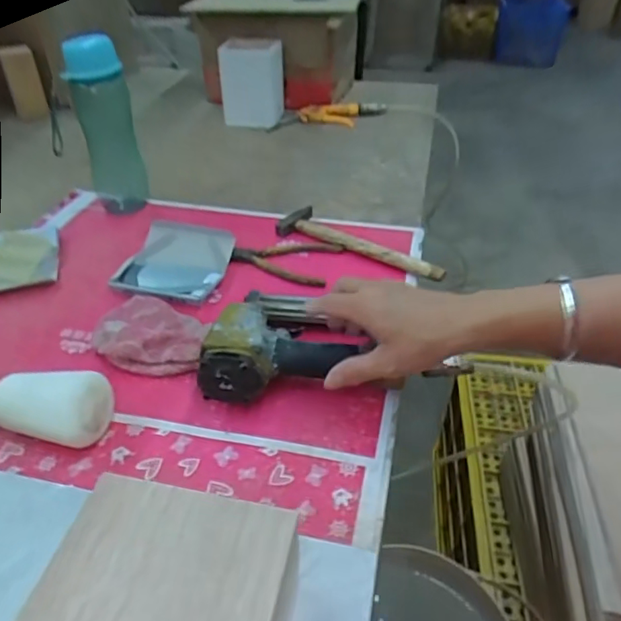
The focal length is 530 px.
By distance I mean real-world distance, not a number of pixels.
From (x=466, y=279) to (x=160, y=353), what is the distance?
160.4cm

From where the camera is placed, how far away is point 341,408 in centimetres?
50.0

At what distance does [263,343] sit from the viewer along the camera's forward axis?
49.7 cm

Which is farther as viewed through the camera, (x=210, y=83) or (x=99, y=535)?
(x=210, y=83)

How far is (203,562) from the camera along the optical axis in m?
0.287

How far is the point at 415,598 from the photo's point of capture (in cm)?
104.4

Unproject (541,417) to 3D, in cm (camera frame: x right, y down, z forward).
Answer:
(30.5, 14.2, 70.4)

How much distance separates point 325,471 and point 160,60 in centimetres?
162.4

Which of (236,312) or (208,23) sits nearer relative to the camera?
(236,312)

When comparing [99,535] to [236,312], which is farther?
[236,312]

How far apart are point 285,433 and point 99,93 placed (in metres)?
0.542

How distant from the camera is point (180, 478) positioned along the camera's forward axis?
0.450 metres

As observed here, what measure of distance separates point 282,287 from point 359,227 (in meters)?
0.187

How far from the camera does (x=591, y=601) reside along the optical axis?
1.719ft

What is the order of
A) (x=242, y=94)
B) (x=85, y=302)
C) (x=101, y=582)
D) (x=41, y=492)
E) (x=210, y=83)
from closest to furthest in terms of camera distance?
(x=101, y=582) → (x=41, y=492) → (x=85, y=302) → (x=242, y=94) → (x=210, y=83)

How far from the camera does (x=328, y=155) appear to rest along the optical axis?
39.00 inches

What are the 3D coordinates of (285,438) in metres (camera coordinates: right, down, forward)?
(-0.023, 0.115, 0.478)

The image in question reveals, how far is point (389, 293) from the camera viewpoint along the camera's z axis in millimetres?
425

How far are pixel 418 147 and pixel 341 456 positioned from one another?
772 mm

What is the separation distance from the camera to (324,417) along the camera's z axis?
49.2 centimetres

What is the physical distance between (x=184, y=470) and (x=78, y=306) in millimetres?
300

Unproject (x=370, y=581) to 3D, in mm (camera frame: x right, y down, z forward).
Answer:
(42, 188, 371)

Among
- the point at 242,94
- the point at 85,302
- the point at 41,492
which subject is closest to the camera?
the point at 41,492
